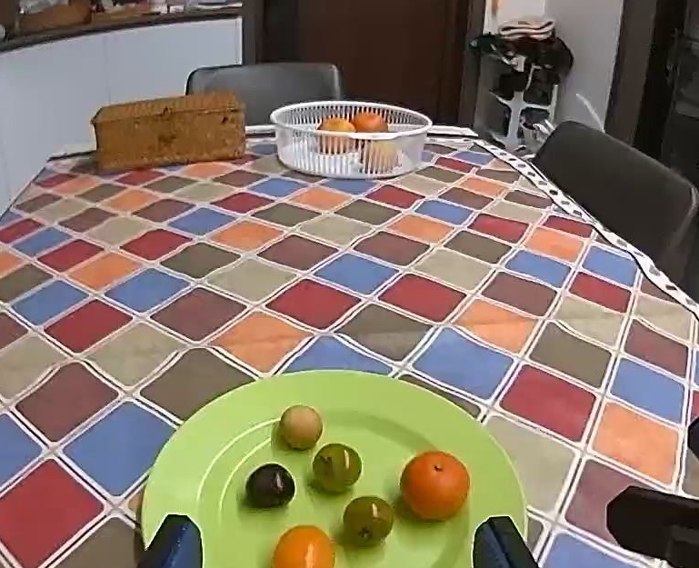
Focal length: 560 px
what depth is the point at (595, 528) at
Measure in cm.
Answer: roughly 30.0 centimetres
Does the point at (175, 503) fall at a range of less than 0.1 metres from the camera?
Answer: no
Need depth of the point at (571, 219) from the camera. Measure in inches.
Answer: roughly 29.6 inches
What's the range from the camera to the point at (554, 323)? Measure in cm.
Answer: roughly 50.6 centimetres
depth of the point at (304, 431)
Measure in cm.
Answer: roughly 33.7 centimetres
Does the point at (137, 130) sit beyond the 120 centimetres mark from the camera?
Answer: no
